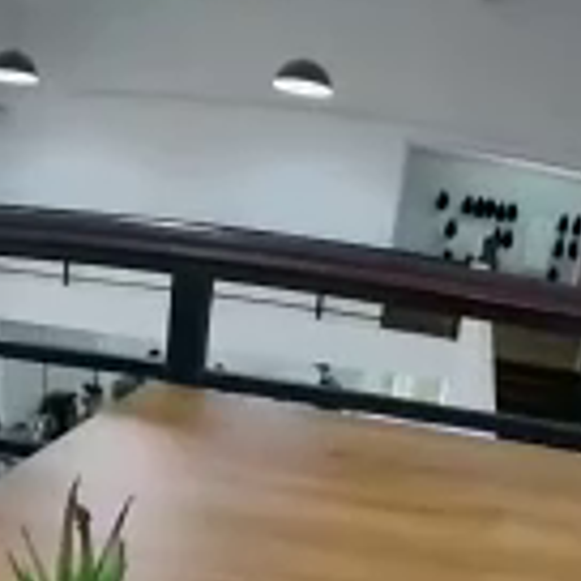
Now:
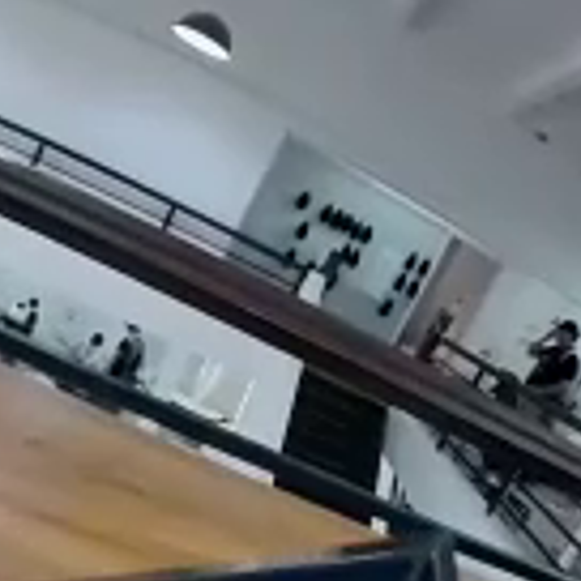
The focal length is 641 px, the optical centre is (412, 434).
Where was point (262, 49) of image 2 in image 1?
[361, 73]
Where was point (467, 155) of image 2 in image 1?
out of view
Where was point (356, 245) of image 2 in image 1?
[506, 226]
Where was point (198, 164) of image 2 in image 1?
[336, 200]
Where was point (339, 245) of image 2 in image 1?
[490, 231]
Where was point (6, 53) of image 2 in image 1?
[132, 159]
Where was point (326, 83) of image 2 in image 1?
[429, 82]
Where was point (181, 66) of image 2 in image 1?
[291, 116]
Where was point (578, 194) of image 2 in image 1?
out of view
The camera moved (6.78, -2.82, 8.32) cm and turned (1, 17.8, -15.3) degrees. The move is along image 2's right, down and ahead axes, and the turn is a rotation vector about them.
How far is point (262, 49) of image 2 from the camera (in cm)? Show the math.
Match in image 1: (361, 73)
Lens distortion: too large to triangulate
Depth by eye ≈ 490.1 cm
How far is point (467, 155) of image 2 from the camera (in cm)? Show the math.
Match in image 1: out of view, so can't triangulate
Depth by eye ≈ 547.2 cm
